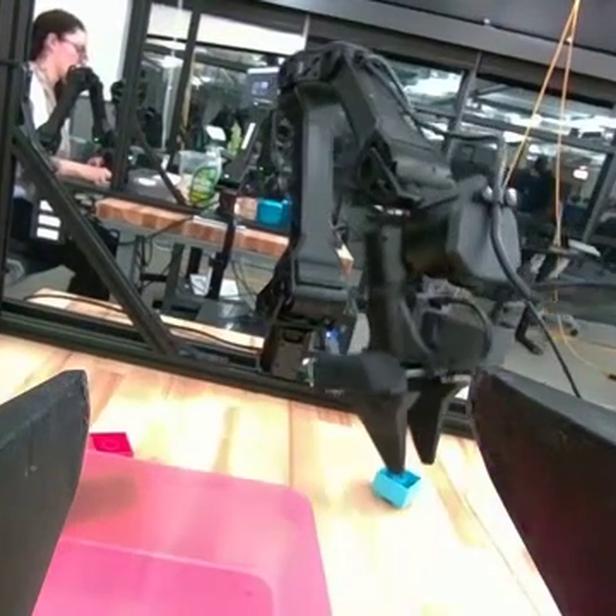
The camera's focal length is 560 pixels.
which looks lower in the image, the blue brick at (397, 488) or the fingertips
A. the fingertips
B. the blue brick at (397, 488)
B
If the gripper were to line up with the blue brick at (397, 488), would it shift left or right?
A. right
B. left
A
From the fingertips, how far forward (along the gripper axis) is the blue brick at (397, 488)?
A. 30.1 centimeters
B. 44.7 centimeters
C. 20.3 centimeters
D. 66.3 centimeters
A
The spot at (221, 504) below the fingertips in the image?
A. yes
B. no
A
